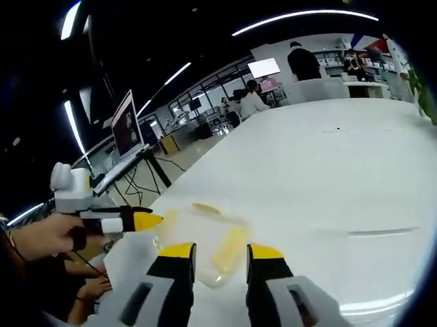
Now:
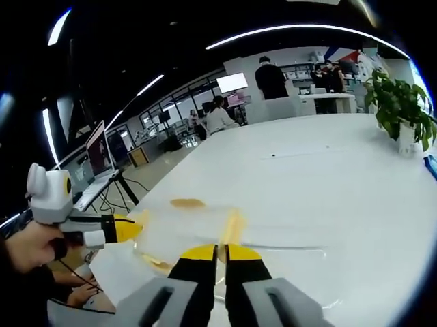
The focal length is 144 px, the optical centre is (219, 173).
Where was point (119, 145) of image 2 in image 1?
[149, 134]
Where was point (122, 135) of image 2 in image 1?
[151, 125]
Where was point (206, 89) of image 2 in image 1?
[236, 77]
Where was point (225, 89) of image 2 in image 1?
[257, 74]
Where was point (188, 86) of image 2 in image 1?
[217, 75]
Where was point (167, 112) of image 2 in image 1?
[197, 99]
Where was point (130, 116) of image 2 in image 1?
[158, 106]
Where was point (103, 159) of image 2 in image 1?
[130, 134]
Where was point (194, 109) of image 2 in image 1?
[225, 96]
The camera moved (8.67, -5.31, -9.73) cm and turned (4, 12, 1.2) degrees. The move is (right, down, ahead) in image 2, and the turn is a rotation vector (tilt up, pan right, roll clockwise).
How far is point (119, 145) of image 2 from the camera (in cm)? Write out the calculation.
In image 1: (149, 134)
Lens distortion: too large to triangulate
Estimated depth: about 466.2 cm
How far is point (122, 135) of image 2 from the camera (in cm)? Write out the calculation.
In image 1: (151, 125)
Lens distortion: too large to triangulate
Estimated depth: about 475.8 cm
